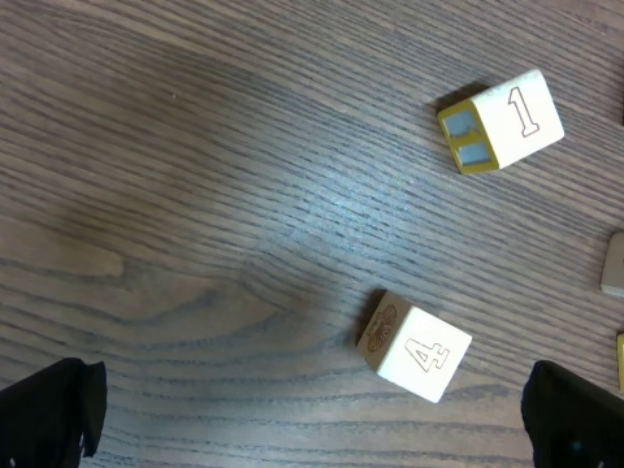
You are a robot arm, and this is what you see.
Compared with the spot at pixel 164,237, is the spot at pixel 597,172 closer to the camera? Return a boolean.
False
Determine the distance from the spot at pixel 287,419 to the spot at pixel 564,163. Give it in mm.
Approximately 176 millimetres.
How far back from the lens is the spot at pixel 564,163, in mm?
Approximately 203 millimetres.
